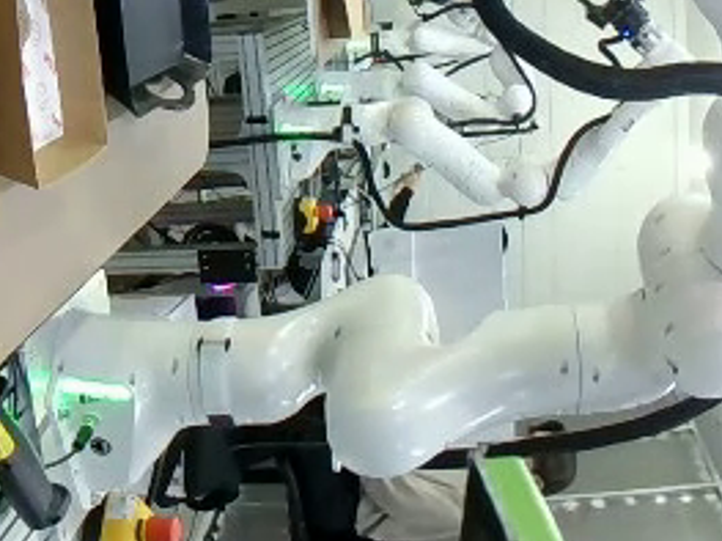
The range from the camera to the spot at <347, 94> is 3.00 m.
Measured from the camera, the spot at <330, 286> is 3.07 m away.
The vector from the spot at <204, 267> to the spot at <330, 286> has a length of 0.46 m.
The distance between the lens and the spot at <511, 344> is 0.95 m.
